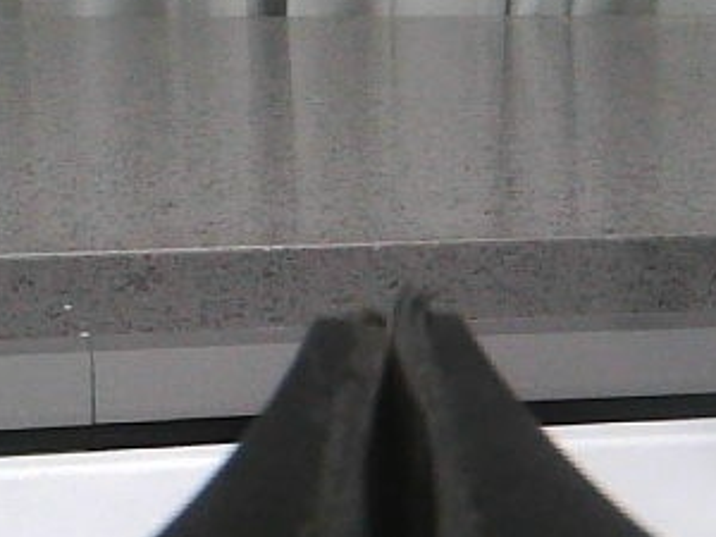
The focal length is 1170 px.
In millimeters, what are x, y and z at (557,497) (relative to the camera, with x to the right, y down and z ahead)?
(14, 16, 84)

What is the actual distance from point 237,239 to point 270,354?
0.187ft

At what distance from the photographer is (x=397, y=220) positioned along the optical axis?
21.91 inches

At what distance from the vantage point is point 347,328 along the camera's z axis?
4.69 inches

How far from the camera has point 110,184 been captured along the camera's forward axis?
60.9 cm

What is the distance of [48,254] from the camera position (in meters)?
0.52

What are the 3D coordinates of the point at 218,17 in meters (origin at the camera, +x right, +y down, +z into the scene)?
(-0.136, -0.243, 1.121)

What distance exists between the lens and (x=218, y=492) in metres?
0.09

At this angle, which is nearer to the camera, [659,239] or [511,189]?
[659,239]

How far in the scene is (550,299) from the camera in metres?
0.54

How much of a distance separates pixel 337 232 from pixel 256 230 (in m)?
0.04

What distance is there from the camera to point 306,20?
110.6cm

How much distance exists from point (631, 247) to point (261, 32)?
57.7cm

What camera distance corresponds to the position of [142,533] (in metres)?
0.49

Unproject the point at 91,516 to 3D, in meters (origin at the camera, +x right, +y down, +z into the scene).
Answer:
(-0.109, 0.101, 0.504)

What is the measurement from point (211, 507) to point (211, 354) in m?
0.46

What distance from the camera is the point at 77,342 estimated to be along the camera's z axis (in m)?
0.53

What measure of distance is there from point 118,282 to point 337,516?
1.475 feet

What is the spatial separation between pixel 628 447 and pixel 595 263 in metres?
0.09
